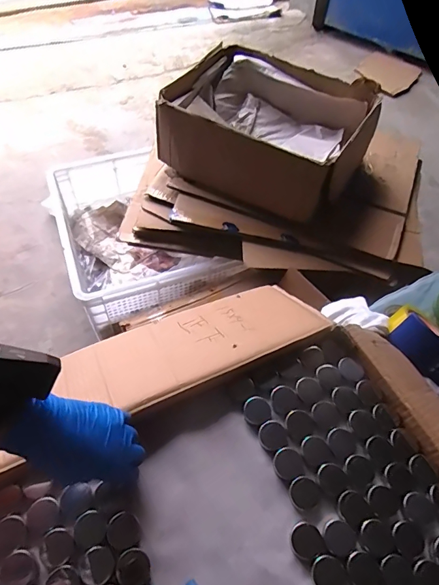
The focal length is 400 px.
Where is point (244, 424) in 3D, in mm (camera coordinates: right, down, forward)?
(31, 163, 497)

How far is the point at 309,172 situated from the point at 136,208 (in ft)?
1.650

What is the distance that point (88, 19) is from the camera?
7.640ft

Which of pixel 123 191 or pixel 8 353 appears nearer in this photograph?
pixel 8 353

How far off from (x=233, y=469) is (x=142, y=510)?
10.9 cm

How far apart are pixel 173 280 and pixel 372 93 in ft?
2.538

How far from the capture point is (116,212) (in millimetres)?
1422

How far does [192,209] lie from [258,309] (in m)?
0.605

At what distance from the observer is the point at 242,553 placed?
0.429 metres

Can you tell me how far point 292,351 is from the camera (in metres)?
0.544

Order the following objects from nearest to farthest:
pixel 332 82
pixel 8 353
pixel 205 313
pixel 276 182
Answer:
pixel 8 353, pixel 205 313, pixel 276 182, pixel 332 82

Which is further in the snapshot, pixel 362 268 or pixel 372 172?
pixel 372 172

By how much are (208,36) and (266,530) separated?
2741 millimetres

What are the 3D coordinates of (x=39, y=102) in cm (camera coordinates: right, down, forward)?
(-91.9, -96.9, 205.4)

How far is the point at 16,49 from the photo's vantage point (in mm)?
2220

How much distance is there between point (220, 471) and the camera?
46.4 cm

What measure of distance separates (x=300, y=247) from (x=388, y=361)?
58.8 centimetres

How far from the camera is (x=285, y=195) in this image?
1065 millimetres

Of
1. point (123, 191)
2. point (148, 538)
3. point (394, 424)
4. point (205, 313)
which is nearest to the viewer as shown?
point (148, 538)

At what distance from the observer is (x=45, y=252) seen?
1.623m

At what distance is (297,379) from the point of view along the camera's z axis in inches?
20.73

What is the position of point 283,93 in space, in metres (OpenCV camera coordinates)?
(0.193, -0.603, 1.219)

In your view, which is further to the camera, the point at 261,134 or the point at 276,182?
the point at 261,134
